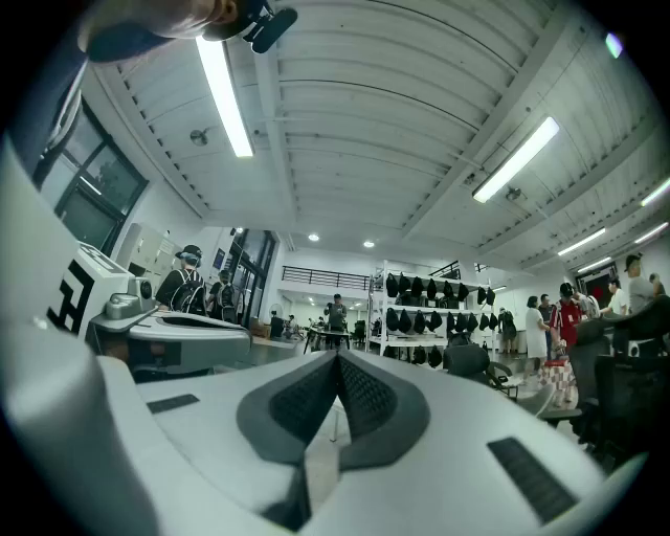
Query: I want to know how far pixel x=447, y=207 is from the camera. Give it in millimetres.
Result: roughly 2108 millimetres
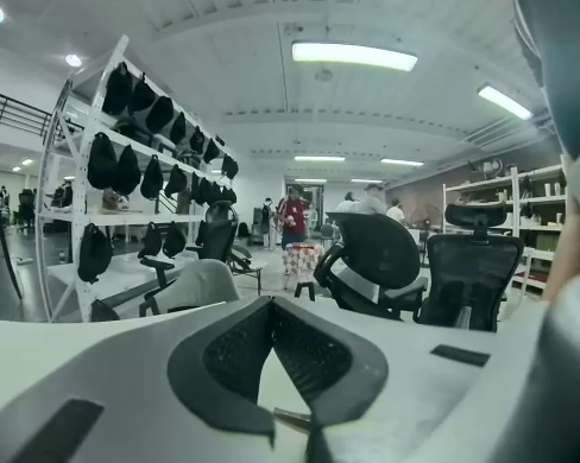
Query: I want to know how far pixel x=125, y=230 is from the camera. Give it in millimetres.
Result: roughly 3399 millimetres
